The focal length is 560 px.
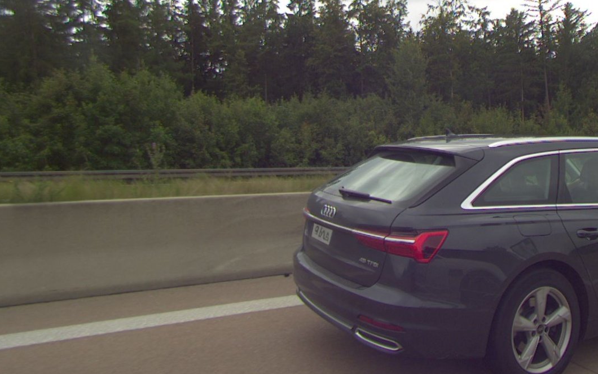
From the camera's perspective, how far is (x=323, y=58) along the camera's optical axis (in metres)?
74.4

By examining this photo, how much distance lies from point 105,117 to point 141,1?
4636 centimetres

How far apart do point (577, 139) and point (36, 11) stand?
63.9 meters

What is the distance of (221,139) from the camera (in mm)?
41120

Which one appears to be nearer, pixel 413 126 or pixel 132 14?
pixel 413 126

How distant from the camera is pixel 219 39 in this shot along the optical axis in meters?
77.1

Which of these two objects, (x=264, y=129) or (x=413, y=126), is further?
(x=413, y=126)

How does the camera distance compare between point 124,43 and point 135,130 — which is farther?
point 124,43

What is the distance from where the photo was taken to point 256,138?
4346 cm

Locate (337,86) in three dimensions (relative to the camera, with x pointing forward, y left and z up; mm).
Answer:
(73842, -5197, 12947)

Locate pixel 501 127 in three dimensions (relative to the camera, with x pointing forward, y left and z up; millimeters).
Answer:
(51064, -19509, 5453)

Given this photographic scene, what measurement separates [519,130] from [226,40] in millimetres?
42180

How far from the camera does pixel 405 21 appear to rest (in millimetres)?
76707

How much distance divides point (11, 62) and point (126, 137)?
4121 cm

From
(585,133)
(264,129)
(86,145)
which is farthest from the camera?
(585,133)

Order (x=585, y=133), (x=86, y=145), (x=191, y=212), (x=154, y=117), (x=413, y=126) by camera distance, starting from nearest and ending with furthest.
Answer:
(x=191, y=212), (x=86, y=145), (x=154, y=117), (x=413, y=126), (x=585, y=133)

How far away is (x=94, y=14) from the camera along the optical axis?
78.0 m

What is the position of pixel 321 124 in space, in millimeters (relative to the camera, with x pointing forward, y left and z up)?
(48017, -1994, 5212)

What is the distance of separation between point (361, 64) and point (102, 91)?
41.1 metres

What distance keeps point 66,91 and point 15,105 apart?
3.79 metres

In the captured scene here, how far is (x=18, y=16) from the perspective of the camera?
7177 cm

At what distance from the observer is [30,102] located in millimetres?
40640

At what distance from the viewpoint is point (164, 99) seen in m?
41.8
